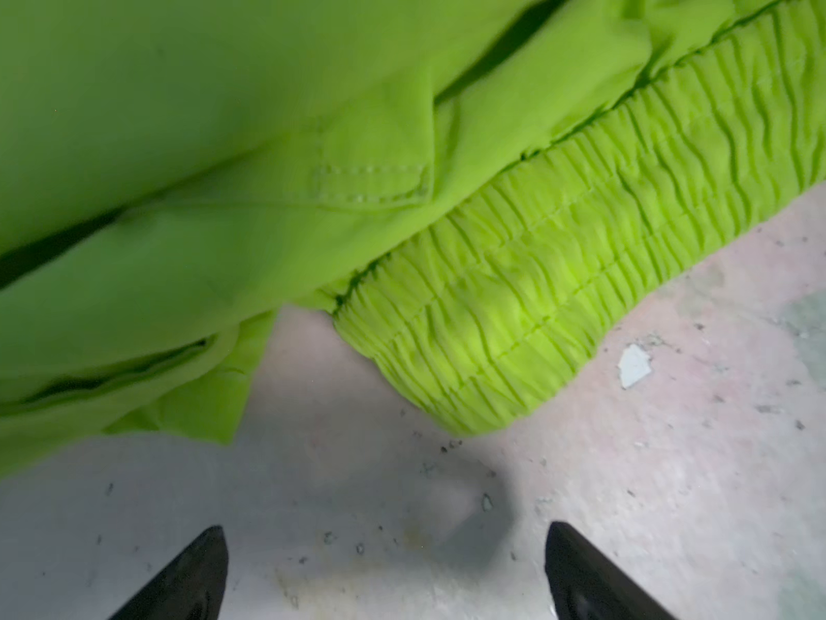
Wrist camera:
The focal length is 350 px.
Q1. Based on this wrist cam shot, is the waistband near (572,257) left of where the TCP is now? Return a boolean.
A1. false

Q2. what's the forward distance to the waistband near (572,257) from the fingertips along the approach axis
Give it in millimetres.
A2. roughly 27 millimetres

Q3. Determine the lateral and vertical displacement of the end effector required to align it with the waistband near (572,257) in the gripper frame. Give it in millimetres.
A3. right by 50 millimetres / up by 64 millimetres

